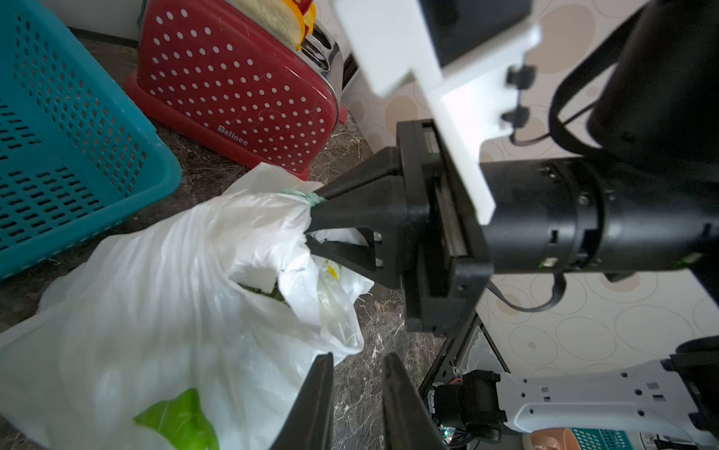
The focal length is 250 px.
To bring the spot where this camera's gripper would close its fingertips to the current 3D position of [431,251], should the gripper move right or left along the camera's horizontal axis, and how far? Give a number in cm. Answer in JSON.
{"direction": "right", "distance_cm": 3.4}

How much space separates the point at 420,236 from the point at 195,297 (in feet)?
0.325

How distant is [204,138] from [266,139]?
92 mm

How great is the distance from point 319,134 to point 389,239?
1.009 ft

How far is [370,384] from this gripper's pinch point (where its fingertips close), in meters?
0.380

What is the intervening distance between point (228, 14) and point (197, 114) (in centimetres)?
13.6

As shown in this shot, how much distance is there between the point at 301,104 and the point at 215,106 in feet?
0.387

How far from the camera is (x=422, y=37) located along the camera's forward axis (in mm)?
67

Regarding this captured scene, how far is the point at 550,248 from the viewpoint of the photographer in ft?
0.370

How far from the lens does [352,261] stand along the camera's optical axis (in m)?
0.146

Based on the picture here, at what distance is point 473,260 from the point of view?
89 mm

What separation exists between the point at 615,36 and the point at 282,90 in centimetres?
31.7

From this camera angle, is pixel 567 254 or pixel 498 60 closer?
pixel 498 60

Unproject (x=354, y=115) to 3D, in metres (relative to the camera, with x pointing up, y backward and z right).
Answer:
(0.329, -0.810, -0.006)

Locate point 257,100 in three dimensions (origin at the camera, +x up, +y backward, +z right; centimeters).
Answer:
(15.6, -33.7, -13.3)

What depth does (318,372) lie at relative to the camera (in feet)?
0.265

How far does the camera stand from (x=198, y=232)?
10.2 cm

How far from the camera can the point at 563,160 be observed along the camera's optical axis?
0.401 ft

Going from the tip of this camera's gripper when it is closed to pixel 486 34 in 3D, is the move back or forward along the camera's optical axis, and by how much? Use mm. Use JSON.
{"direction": "back", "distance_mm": 29}

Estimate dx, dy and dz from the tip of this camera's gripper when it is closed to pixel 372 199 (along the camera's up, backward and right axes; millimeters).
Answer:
(61, -19, 7)

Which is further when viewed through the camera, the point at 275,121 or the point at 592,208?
the point at 275,121

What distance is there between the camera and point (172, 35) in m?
0.283

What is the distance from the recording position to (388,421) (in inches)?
2.83

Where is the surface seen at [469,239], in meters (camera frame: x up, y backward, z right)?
(-0.005, -0.095, 0.043)

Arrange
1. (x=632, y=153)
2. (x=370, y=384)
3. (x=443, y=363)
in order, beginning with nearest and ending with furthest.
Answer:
(x=632, y=153) < (x=370, y=384) < (x=443, y=363)

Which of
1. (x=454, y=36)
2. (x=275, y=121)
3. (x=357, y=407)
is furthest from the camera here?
(x=357, y=407)

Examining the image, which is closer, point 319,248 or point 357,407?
point 319,248
